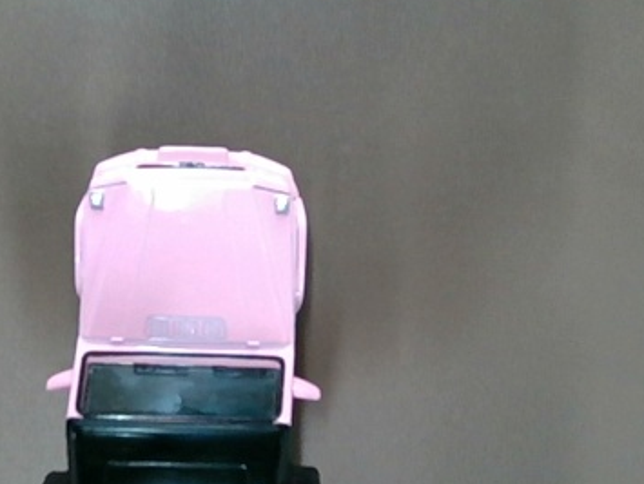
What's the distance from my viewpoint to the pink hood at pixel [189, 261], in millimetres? 146 mm
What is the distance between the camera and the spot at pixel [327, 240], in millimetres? 180 mm
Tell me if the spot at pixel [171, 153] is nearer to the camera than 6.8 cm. no
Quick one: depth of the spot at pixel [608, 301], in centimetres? 19.0 cm
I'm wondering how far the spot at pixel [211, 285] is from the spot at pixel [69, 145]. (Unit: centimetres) 5.6 cm
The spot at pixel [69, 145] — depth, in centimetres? 16.9 cm
